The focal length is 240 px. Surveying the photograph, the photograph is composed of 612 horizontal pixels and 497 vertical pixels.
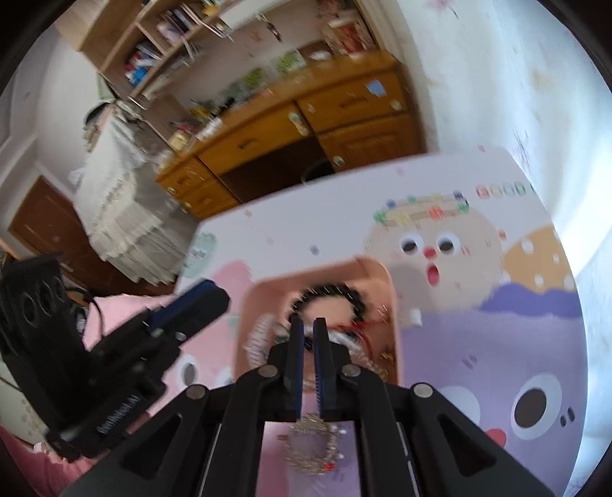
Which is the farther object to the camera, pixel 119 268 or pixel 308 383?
pixel 119 268

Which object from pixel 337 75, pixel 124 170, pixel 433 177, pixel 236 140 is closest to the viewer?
pixel 433 177

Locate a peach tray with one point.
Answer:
(379, 275)

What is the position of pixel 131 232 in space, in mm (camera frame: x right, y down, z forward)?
(-1177, -206, 1231)

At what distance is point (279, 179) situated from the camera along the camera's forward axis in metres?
1.282

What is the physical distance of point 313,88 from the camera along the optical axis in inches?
22.34

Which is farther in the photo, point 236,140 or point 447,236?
point 236,140

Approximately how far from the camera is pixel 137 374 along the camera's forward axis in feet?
0.264

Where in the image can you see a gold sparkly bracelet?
(314,444)

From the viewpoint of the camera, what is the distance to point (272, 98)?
0.666 meters

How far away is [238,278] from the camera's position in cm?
37.1

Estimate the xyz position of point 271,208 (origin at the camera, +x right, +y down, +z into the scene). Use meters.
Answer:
(-0.066, -0.101, 0.424)

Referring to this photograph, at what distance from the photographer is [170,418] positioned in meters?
0.051

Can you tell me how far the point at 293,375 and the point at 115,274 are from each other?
11.510ft

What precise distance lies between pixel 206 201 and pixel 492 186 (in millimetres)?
1180

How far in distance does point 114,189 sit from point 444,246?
5.333 feet

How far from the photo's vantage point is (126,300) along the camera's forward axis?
90.7 cm

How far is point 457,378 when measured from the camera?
0.546ft

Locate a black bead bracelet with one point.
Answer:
(325, 294)

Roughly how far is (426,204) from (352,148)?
1.912 feet
